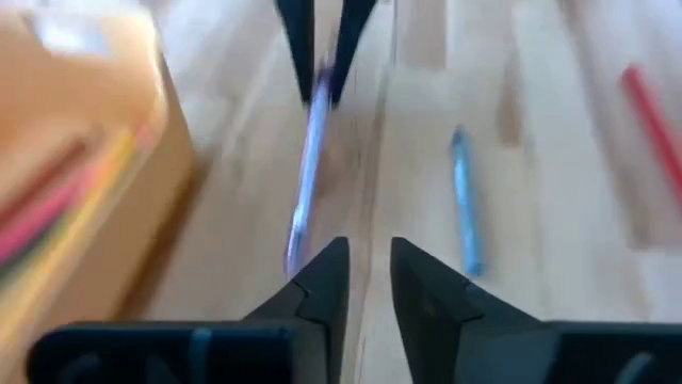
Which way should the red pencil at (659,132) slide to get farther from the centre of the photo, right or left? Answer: Right
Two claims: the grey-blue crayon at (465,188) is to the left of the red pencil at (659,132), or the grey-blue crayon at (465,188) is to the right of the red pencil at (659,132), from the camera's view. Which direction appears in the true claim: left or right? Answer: Left
